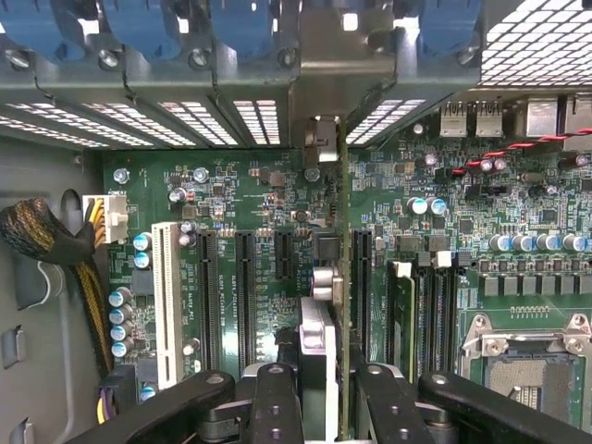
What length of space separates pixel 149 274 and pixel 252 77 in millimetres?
139

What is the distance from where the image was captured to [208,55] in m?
0.082

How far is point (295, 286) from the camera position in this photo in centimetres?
19.8

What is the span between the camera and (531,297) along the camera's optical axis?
0.200 meters

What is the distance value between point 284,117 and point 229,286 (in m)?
0.107

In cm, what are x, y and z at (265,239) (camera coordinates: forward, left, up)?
(19.6, 1.6, -0.7)

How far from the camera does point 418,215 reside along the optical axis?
0.196 metres

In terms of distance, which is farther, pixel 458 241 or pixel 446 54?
pixel 458 241

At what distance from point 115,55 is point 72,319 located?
0.471 ft

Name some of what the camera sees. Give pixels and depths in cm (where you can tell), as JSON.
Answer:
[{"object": "white connector", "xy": [167, 300], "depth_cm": 18.4}, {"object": "case", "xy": [214, 115], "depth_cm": 11.5}, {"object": "square metal-framed processor socket", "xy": [527, 355], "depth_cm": 20.0}, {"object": "gpu", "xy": [341, 278]}]

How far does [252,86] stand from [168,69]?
19 mm

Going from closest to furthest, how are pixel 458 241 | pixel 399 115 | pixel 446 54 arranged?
pixel 446 54 < pixel 399 115 < pixel 458 241

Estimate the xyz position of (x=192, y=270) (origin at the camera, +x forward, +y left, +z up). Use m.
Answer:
(0.196, 0.055, -0.024)

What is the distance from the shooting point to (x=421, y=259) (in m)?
0.178

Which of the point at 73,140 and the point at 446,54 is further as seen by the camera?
the point at 73,140

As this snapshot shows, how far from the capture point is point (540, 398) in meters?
0.204

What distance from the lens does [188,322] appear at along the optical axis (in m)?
0.197

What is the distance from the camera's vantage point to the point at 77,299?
18.0cm
